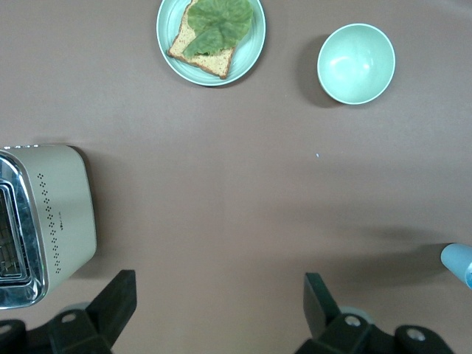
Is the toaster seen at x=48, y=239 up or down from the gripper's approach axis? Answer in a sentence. For pointing at the toaster seen at x=48, y=239, the required vertical shift in the gripper's own frame is down.
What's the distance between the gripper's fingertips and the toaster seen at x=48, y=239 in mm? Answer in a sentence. From the fingertips, the distance to the toaster seen at x=48, y=239 comes to 411 mm.
